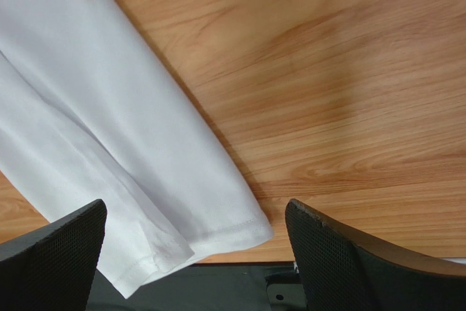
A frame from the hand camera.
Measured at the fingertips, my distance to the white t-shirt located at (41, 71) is 0.177 meters.
